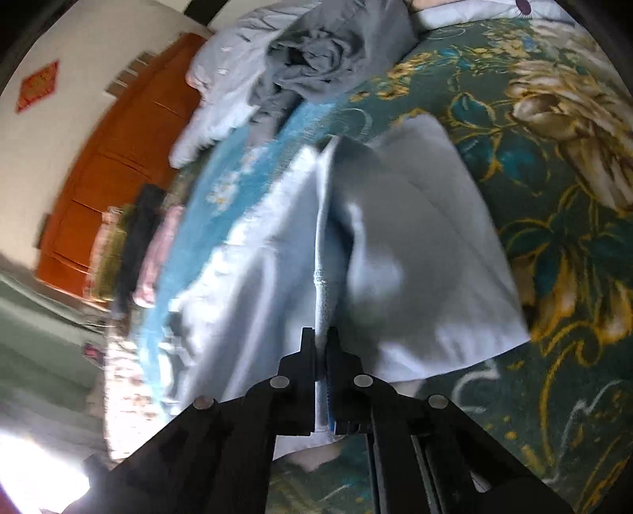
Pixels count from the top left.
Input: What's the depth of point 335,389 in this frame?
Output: 0.076 m
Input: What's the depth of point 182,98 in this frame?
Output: 0.939 m
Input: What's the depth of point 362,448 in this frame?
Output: 0.114 m
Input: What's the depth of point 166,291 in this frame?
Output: 0.491 m
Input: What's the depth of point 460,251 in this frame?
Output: 0.108 m
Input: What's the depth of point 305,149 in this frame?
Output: 0.266 m
